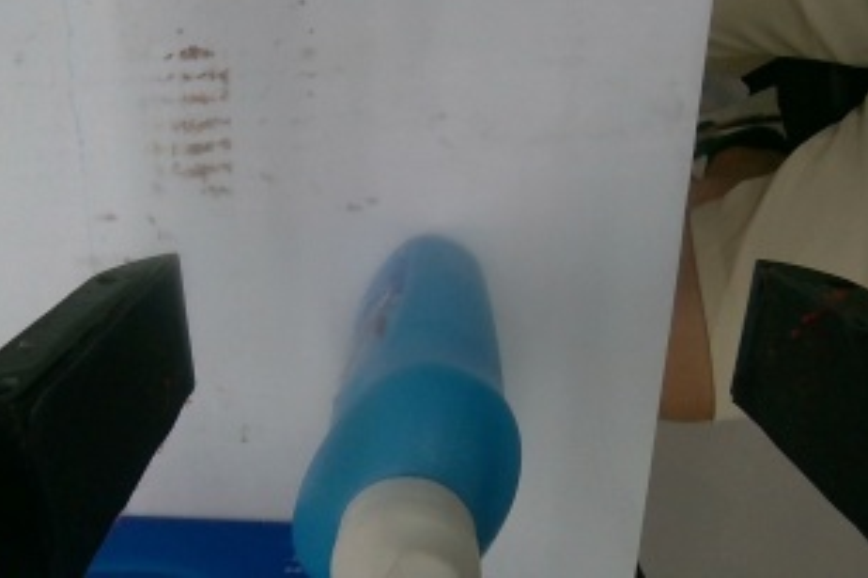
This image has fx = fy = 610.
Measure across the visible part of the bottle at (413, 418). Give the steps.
Real span ≈ 4.7 cm
Endpoints: (340, 395), (520, 454)
Apparent span = √((520 - 340)² + (454 - 395)²) = 189 px
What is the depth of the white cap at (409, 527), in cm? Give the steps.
Real span ≈ 2.8 cm
Endpoints: (339, 527), (474, 527)
Apparent span = 474 - 339 = 135 px
Depth = focal length × real span / apparent span = 610 × 2.8 / 135 = 12.7 cm
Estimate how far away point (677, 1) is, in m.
0.264
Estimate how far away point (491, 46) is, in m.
0.273
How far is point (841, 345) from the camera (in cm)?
7.3
